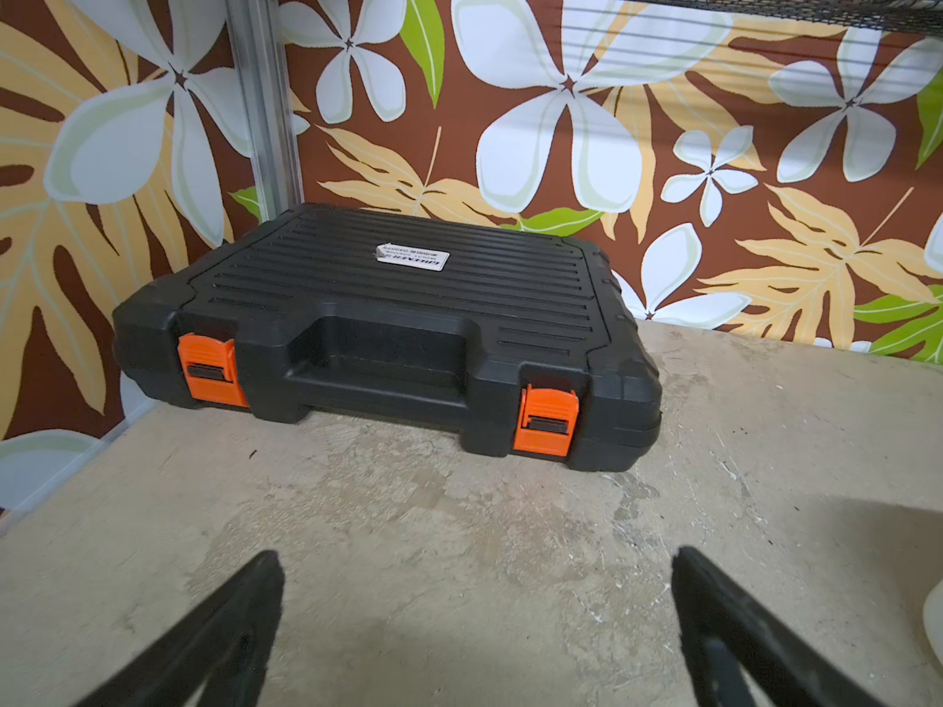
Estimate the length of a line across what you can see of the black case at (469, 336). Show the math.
Physical size ≈ 34.7 cm
Edges: (145, 285), (654, 366)
Size in the image = sqrt((654 - 145)^2 + (366 - 285)^2) = 515 px
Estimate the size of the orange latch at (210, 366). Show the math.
Physical size ≈ 4.7 cm
Edges: (203, 335), (218, 402)
Size in the image = sqrt((218 - 203)^2 + (402 - 335)^2) = 69 px
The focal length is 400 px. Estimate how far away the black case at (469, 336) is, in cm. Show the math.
Depth = focal length * physical size / size in the image = 400 * 34.7 / 515 = 27.0 cm
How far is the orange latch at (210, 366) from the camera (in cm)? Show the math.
Depth = focal length * physical size / size in the image = 400 * 4.7 / 69 = 27.2 cm
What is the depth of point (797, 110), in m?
0.39
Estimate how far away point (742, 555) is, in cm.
24.0
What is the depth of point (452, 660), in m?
0.18
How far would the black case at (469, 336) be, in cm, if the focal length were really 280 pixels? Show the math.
Depth = focal length * physical size / size in the image = 280 * 34.7 / 515 = 18.9 cm
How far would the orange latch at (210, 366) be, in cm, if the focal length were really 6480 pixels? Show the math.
Depth = focal length * physical size / size in the image = 6480 * 4.7 / 69 = 441.4 cm
